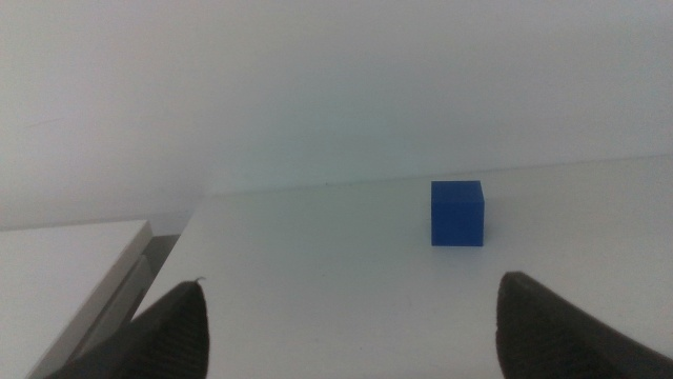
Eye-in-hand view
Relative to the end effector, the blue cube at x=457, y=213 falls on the right.
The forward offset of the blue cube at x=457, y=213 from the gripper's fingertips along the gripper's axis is 327 mm.
